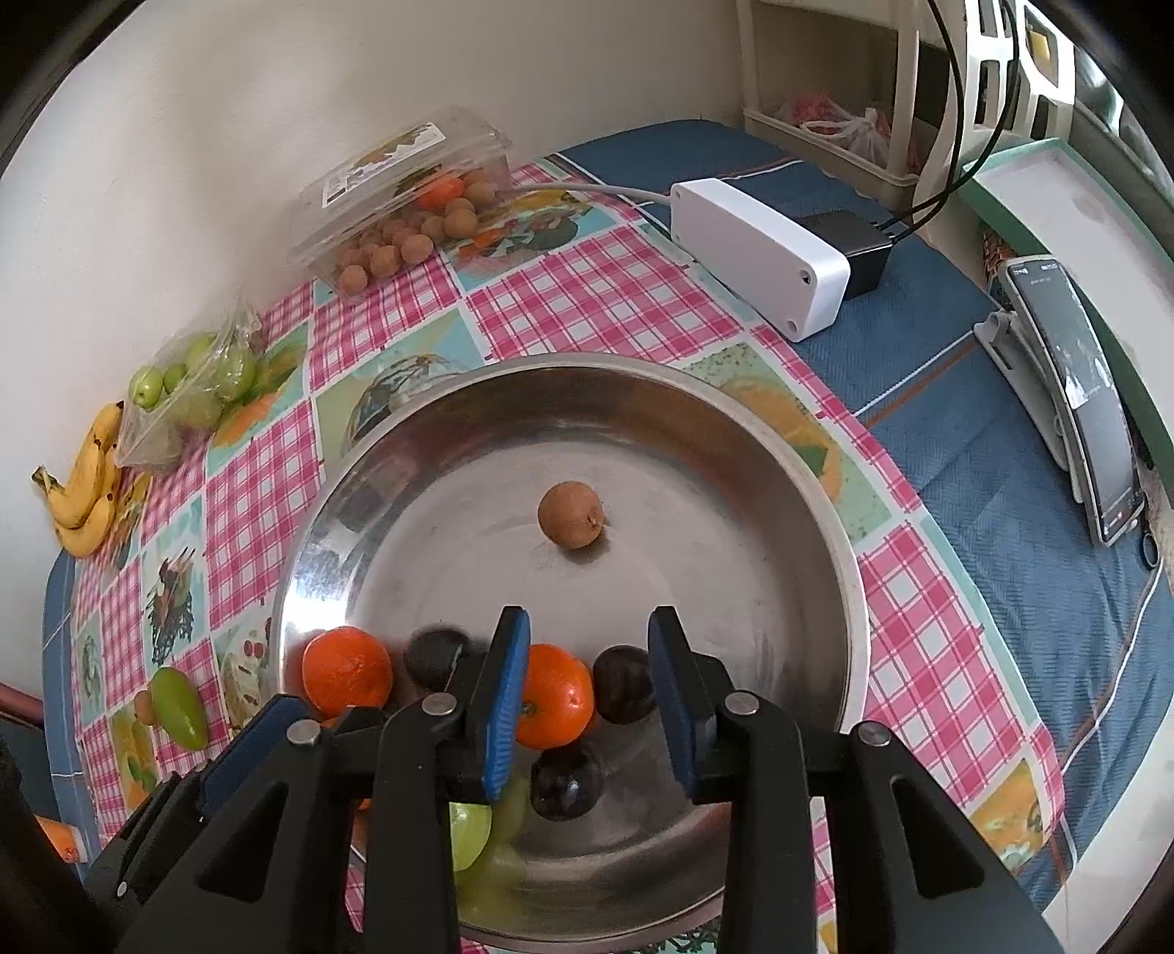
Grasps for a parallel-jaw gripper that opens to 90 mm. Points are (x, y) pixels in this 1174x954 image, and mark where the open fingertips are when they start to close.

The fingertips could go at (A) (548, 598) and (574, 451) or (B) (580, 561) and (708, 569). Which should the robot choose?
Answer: A

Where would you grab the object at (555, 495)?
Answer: [[525, 552], [625, 492]]

